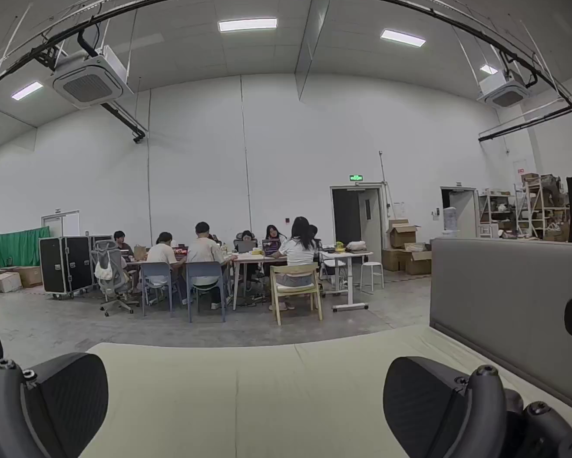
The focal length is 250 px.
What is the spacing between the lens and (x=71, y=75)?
1898mm

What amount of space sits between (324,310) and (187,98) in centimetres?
621.1

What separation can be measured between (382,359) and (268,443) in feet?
2.19

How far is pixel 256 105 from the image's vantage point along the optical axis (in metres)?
6.05

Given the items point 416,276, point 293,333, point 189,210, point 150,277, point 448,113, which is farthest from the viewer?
point 448,113

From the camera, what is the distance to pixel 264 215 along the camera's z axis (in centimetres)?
602.5

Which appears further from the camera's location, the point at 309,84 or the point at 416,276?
the point at 309,84

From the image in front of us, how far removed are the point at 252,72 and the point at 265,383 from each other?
7.19 m

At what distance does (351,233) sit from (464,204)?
4.50 meters

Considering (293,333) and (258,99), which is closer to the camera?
(293,333)

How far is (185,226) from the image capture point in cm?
575.9

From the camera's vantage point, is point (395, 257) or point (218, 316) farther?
point (395, 257)

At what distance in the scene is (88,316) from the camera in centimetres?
275.5

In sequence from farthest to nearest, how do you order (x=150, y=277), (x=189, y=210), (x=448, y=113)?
(x=448, y=113)
(x=189, y=210)
(x=150, y=277)

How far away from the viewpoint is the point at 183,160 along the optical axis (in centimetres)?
577.3

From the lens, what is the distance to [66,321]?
2.43 meters

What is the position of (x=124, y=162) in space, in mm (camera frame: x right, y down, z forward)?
(-4272, -1870, 5547)

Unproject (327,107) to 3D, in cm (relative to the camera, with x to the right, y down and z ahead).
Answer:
(123.1, -334.8, 630.9)

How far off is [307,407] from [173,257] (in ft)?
10.14

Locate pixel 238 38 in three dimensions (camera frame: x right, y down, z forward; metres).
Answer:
(-0.907, -4.364, 4.482)

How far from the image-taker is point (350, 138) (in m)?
6.38

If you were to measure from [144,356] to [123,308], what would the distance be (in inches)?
119.36

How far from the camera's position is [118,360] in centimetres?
93.1
